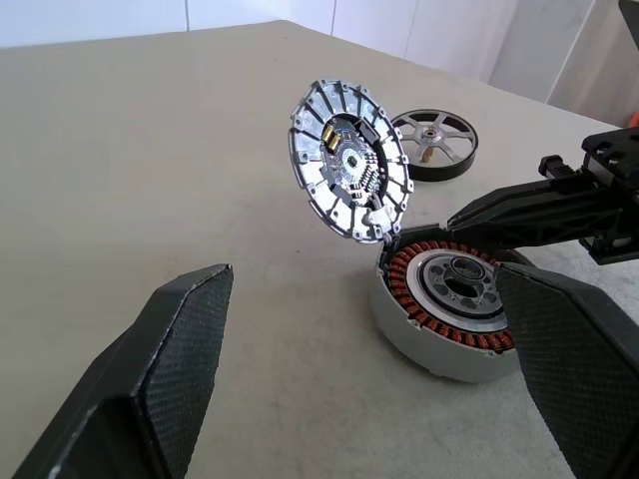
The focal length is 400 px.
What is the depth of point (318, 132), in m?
0.179
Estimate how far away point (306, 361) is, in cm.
17.9
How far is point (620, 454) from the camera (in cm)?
6.2
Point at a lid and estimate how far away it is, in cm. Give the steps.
Pixel: (349, 160)
Edges: (329, 80), (370, 241)
Apparent span = √((370 − 329)² + (241 − 80)²) = 166 px
Physical span ≈ 8.0 cm
Distance = focal length × physical span / apparent span = 400 × 8.0 / 166 = 19.3 cm
